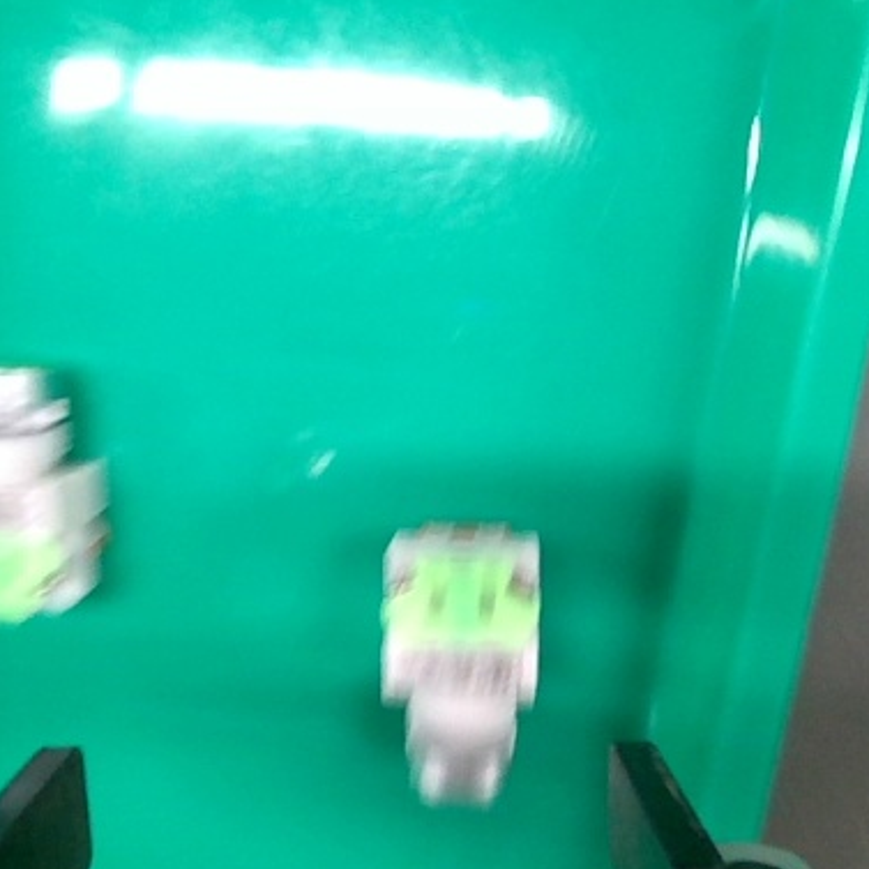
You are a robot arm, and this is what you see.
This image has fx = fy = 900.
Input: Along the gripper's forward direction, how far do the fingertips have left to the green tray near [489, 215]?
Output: roughly 7.2 centimeters
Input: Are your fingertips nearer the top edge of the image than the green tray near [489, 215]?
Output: no
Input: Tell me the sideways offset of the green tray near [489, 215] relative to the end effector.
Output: right 3.1 centimeters
